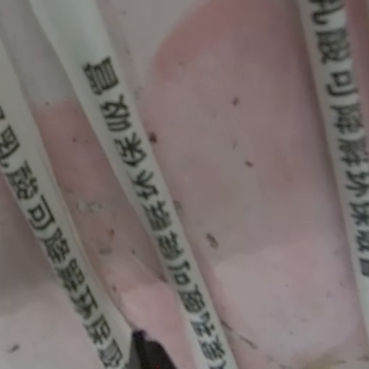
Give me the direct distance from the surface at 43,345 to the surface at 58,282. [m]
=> 0.017 metres
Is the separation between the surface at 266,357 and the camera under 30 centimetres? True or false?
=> True
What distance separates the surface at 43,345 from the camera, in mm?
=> 116 millimetres
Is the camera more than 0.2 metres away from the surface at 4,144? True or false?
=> False
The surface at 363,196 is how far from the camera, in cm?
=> 12.7 centimetres
